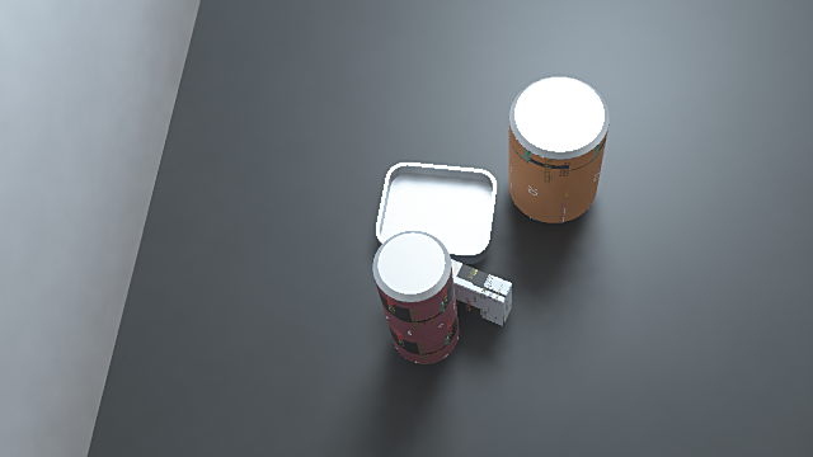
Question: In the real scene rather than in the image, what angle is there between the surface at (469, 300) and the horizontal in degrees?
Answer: 90

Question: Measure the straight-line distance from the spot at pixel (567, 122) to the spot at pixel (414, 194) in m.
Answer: 0.162

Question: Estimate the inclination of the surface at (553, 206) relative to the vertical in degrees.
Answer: 0

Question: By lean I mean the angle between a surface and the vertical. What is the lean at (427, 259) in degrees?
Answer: 90

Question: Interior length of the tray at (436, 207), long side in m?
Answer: 0.088

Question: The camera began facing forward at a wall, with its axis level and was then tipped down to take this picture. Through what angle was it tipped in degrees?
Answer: 62

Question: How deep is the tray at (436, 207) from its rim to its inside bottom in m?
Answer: 0.014

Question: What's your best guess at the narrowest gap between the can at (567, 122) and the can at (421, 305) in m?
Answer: 0.105

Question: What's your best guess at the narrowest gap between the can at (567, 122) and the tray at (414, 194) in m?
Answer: 0.010

